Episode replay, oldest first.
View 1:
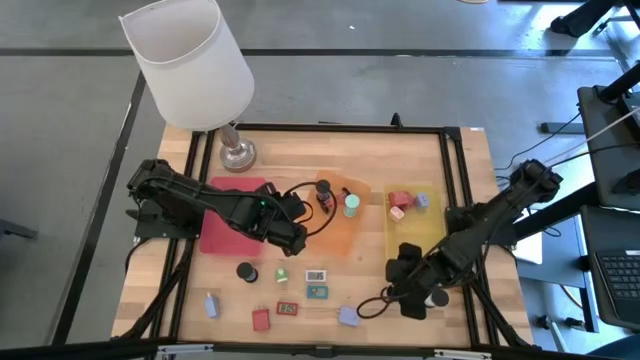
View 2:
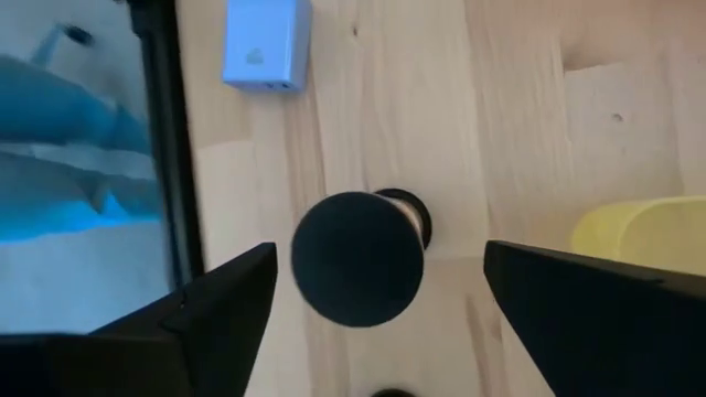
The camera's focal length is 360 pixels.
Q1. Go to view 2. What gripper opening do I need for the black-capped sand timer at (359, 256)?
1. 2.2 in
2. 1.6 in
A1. 2

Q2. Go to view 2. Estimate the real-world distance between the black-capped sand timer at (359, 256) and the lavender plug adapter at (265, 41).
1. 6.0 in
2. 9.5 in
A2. 1

